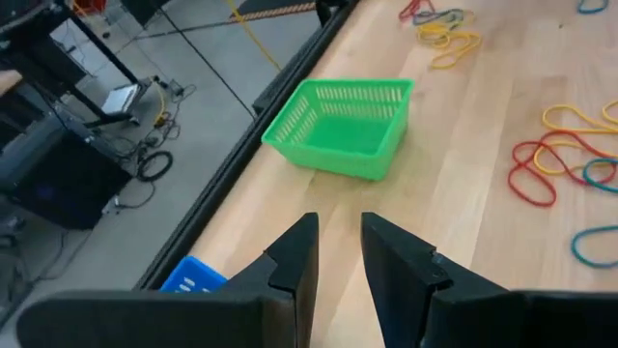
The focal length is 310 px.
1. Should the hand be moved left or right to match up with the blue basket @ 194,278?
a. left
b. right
a.
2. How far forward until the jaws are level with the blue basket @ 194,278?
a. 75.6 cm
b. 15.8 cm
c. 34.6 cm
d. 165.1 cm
b.
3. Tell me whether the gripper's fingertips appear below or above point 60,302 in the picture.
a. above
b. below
a.
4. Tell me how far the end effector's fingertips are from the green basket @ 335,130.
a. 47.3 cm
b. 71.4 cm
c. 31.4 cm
c.
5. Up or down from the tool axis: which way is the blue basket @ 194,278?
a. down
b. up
a.
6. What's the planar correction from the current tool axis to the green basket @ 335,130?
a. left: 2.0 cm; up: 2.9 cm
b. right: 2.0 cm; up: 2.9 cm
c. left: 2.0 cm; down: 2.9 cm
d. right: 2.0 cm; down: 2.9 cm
d.
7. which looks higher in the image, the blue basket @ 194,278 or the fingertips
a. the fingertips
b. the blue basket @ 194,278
a.
